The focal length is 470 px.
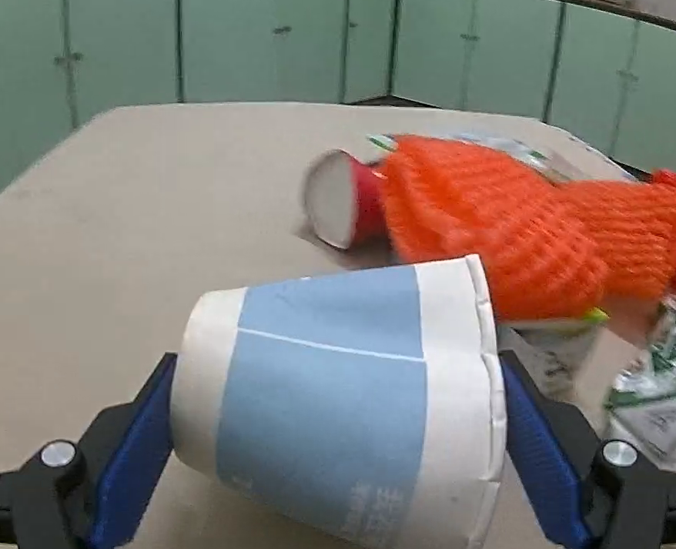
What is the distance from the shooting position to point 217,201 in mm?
309

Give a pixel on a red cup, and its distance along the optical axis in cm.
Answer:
(345, 199), 25.3 cm

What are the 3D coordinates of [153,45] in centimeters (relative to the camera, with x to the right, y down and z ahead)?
(-65.1, -79.2, 142.6)

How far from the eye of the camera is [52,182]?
327 mm

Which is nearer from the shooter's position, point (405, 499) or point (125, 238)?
point (405, 499)

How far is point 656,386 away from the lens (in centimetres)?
14.5

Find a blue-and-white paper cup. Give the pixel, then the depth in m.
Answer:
[337, 399], 0.095 m

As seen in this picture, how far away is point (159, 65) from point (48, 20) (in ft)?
1.526

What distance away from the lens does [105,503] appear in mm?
66

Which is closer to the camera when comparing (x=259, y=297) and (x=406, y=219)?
(x=259, y=297)

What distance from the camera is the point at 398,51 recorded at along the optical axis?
2.451m

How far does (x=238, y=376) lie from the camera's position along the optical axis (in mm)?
98

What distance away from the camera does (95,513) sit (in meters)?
0.064

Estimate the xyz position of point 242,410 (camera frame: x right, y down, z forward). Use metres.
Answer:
(-0.020, 0.029, 0.096)

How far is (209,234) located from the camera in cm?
27.2

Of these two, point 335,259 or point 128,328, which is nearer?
point 128,328

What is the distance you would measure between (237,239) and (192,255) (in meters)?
0.030

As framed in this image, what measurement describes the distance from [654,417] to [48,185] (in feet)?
1.337

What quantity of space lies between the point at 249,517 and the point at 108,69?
5.282 ft

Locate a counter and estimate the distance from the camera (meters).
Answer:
(28, 276), 0.225 meters
